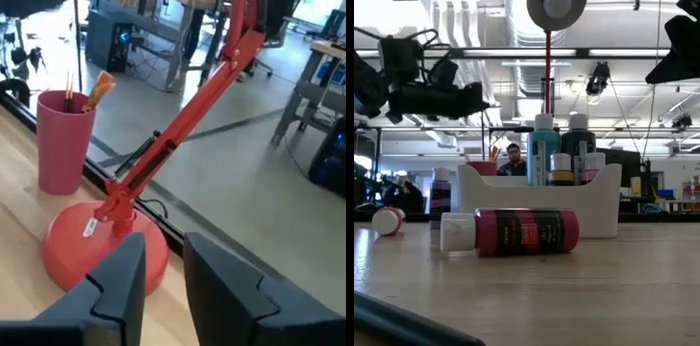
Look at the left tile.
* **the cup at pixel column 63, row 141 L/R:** left
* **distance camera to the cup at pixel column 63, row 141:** 18 inches
